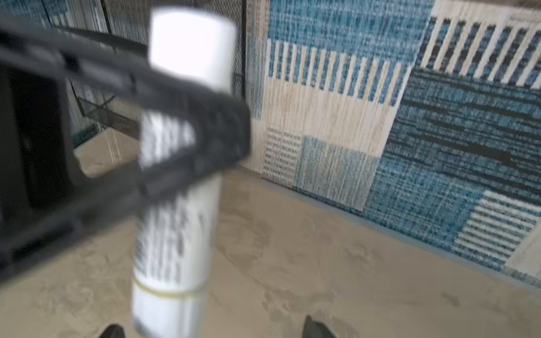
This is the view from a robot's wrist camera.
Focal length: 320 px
(1) distance from camera to the white tube seen at <177, 234>, in meters? Round it. Number only.
Solution: 0.09
(2) I want to know how far the white tube seen at <177, 234> is from the spot at pixel <330, 266>. Measure in meters. Round it. Number only.
Solution: 0.46
(3) Given the spot at pixel <421, 237> and the spot at pixel <330, 266>, return the one closer to the camera.
Solution: spot at pixel <330, 266>
(4) Can you tell how far the spot at pixel <324, 21> is from the camera, in meters? Round it. Number only.
Solution: 0.48
